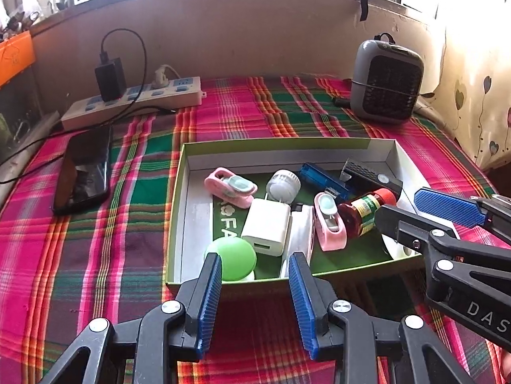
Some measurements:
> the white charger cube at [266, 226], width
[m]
Just about 0.033 meters.
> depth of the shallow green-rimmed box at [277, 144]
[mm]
I'd estimate 244 millimeters.
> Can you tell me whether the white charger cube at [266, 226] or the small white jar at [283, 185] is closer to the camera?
The white charger cube is closer.
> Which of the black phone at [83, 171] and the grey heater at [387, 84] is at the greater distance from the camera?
The grey heater is the more distant one.
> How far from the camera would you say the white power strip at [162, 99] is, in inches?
It's 13.6 inches away.
